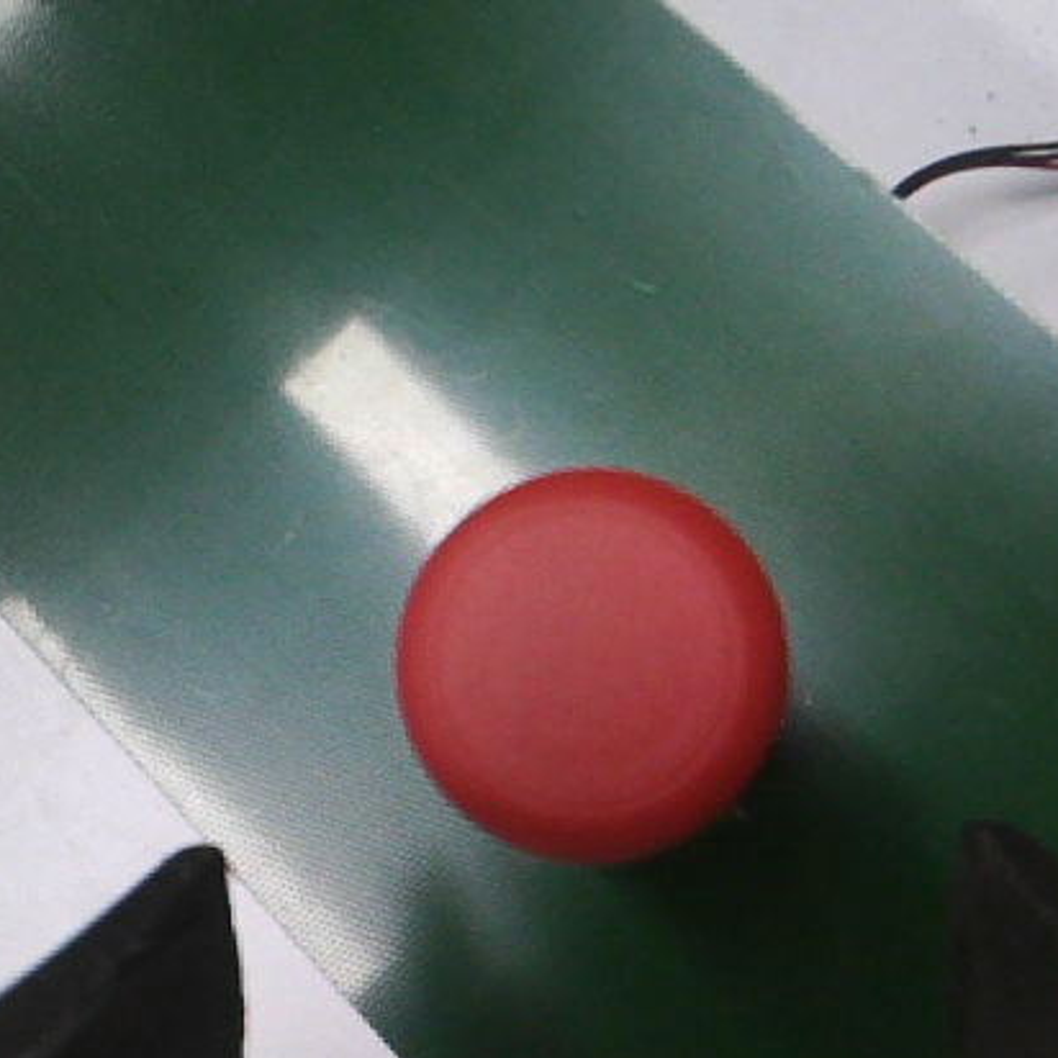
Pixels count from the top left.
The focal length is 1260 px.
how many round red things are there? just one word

one

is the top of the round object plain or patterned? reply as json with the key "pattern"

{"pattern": "plain"}

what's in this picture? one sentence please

a round red object sits on a shiny green surface with a bright reflection on it, with dark gripper tips at the bottom corners and a thin dark cable off to the right.

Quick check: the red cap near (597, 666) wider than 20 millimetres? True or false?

true

